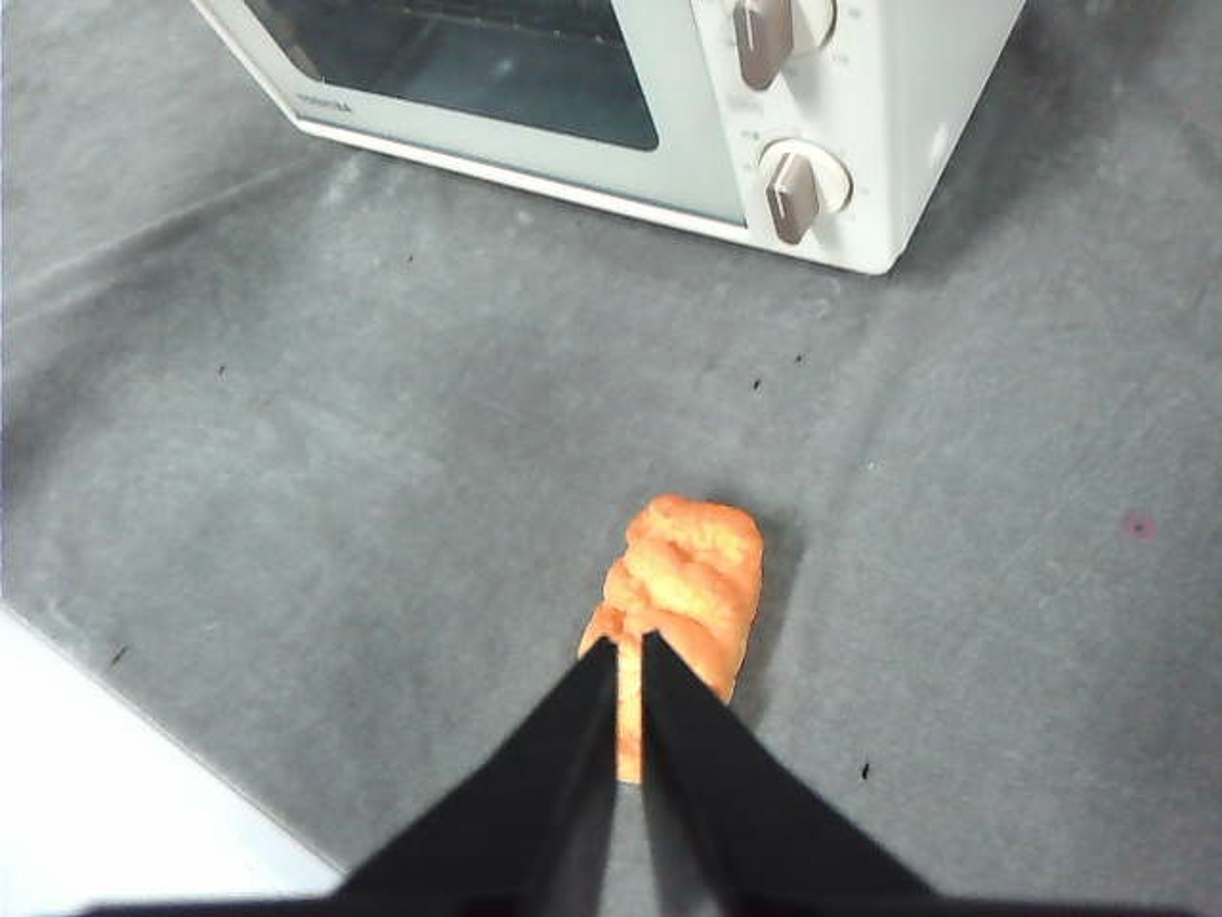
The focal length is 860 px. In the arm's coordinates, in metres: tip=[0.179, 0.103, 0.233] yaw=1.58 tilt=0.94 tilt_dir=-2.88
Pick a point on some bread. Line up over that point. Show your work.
Bread: pixel (682, 591)
Going straight down, the gripper lands at: (821, 839)
Offset right in the image ≈ -0.037 m
Offset up in the image ≈ 0.080 m
Image right, in the arm's axes = (cos(yaw), sin(yaw)) = (cos(1.58), sin(1.58)) = (-0.009, 1.000)
Image up, in the arm's axes = (-sin(yaw), cos(yaw)) = (-1.000, -0.009)
Move = offset right * image right + offset up * image up = -0.037 * (-0.009, 1.000) + 0.080 * (-1.000, -0.009) = (-0.080, -0.038) m
Target = tip + move = (0.179, 0.103) + (-0.080, -0.038) = (0.099, 0.065) m
Length of the move = sqrt((-0.080)^2 + (-0.038)^2) = 0.089 m
Already lined up (within 0.02 m)? 0.089 >= 0.02, so no
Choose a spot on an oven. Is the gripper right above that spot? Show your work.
Oven: pixel (766, 113)
Going straight down, the gripper lands at: (821, 839)
Offset right in the image ≈ 0.020 m (measured in the arm's xy plane; from this camera angle, the point appears left of the landing spot)
Offset up in the image ≈ 0.212 m
Image right, in the arm's axes = (cos(yaw), sin(yaw)) = (cos(1.58), sin(1.58)) = (-0.009, 1.000)
Image up, in the arm's axes = (-sin(yaw), cos(yaw)) = (-1.000, -0.009)
Move = offset right * image right + offset up * image up = 0.020 * (-0.009, 1.000) + 0.212 * (-1.000, -0.009) = (-0.212, 0.018) m
Target = tip + move = (0.179, 0.103) + (-0.212, 0.018) = (-0.033, 0.121) m
Length of the move = sqrt((-0.212)^2 + 0.018^2) = 0.213 m
Lined up (within 0.02 m)? 0.213 >= 0.02, so no
